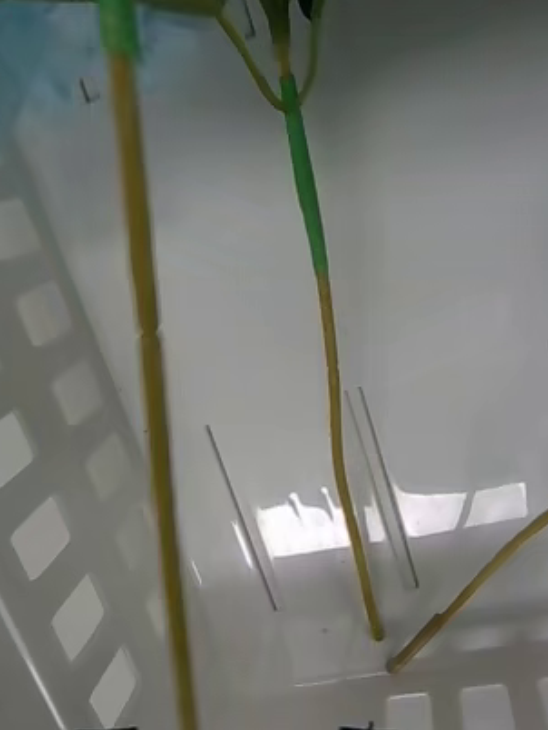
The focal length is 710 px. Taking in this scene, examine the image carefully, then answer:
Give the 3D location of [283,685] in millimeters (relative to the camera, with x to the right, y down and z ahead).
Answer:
(4, 119, 259)

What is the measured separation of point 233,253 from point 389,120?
0.058 metres

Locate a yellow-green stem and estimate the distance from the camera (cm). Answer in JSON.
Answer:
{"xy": [169, 542], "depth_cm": 23.7}

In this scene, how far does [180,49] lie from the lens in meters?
0.201

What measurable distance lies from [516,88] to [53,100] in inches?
5.10

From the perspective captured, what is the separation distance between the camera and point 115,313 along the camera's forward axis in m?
0.227

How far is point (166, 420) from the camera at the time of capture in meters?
0.235

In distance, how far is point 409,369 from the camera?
21.9cm

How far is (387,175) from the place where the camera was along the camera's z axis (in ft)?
0.666

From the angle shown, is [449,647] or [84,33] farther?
[449,647]

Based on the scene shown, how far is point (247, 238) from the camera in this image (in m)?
0.214

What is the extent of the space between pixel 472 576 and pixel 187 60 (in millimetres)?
183

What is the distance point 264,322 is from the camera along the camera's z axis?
0.221m

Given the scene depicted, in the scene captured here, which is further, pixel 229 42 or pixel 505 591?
pixel 505 591

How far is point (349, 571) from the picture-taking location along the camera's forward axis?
243 mm

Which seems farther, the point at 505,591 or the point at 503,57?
the point at 505,591

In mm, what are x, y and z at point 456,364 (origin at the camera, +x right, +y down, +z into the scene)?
(54, 0, 216)

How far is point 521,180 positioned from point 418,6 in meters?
0.053
